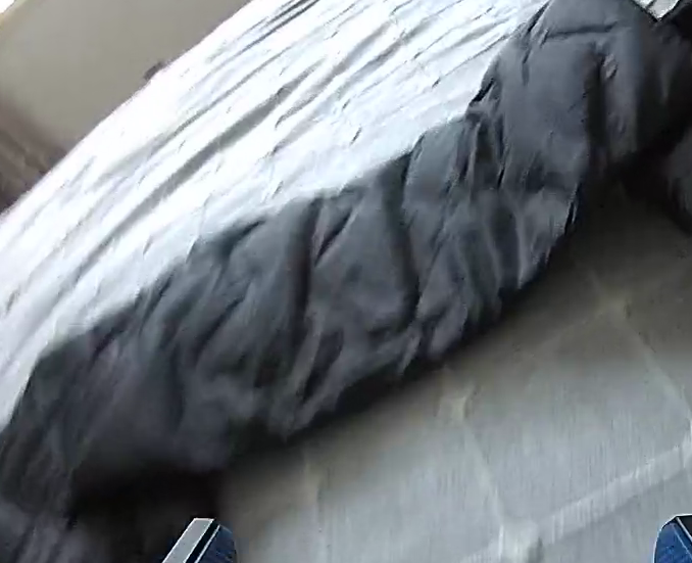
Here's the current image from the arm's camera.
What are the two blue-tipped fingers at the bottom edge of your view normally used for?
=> They are used for gripping and picking up objects.
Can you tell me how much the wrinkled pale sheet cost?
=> No, I can't tell its price.
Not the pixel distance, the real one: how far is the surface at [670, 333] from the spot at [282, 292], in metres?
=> About 0.194 m
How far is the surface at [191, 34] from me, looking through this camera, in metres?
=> About 2.187 m
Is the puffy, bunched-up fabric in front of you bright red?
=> No, the puffy fabric is dark grey.
